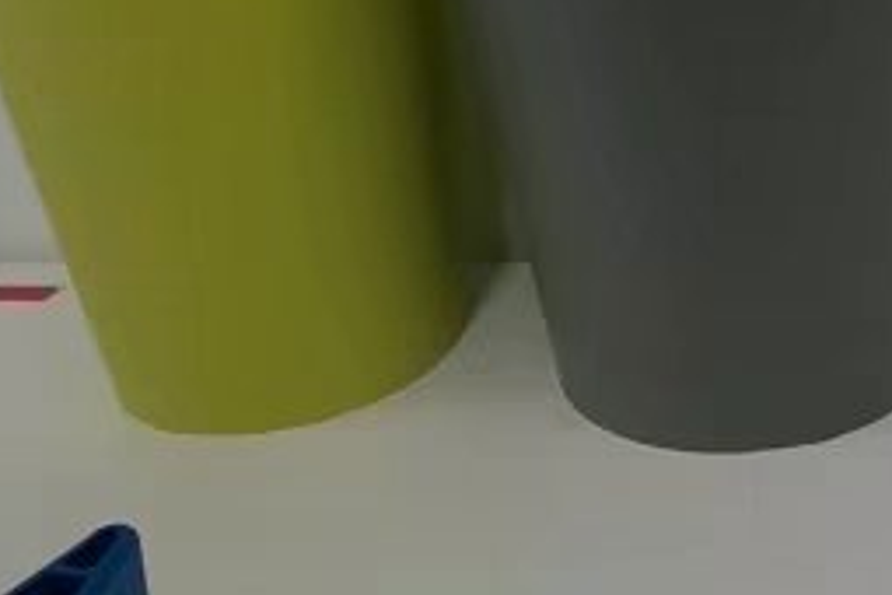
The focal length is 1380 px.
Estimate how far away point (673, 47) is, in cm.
44.1
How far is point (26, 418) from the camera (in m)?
0.590
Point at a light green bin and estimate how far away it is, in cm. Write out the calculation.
Location: (222, 134)
Endpoints: (30, 171), (450, 76)
Size in pixels = √((450 − 30)² + (171 − 76)²) = 431 px
True size ≈ 16.8 cm
Depth = focal length × true size ÷ size in pixels = 1380 × 16.8 ÷ 431 = 53.8 cm
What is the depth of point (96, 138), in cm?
50.3
